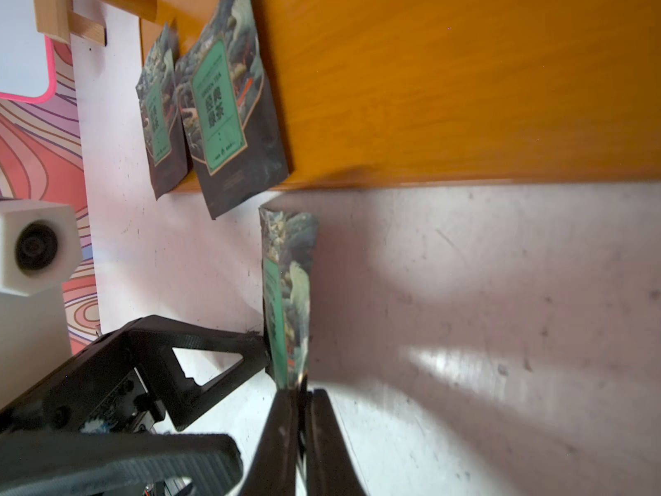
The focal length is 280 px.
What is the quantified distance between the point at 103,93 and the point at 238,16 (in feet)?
1.136

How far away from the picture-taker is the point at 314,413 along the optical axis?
7.8 centimetres

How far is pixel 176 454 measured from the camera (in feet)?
0.281

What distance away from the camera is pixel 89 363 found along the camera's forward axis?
4.78 inches

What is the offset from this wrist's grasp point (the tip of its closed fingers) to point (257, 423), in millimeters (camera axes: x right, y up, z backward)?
(-38, -52, -75)

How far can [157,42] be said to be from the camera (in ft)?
0.579

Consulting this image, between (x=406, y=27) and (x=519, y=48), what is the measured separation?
1.16 inches

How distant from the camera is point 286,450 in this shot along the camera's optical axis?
0.066 metres

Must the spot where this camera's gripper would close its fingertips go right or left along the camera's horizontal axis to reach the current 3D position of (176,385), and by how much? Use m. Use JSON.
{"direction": "left", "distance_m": 0.082}

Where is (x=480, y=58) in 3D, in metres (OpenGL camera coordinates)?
(0.035, 0.042, -0.069)

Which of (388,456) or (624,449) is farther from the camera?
(388,456)

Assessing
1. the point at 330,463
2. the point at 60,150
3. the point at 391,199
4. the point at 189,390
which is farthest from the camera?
the point at 60,150

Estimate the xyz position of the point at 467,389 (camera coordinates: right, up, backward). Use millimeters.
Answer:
(41, -40, -89)

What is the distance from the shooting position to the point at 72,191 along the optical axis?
1.668ft

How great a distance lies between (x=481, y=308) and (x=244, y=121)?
0.114m

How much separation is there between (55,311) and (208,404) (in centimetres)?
9.0

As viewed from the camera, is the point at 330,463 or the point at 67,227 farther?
the point at 67,227

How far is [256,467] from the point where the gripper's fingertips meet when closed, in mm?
35

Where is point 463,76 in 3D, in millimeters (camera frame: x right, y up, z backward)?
(32, 39, -71)

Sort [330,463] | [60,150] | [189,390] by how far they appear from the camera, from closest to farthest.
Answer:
[330,463], [189,390], [60,150]

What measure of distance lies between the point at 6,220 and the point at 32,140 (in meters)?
0.593

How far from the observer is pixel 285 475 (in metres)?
0.060

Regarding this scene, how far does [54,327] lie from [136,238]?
20.3 centimetres

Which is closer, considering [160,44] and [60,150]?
[160,44]

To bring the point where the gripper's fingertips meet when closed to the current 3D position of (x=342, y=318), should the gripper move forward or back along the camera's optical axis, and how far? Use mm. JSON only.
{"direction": "forward", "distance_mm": 23}

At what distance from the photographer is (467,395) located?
0.089 metres

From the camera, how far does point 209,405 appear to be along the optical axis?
6.17 inches
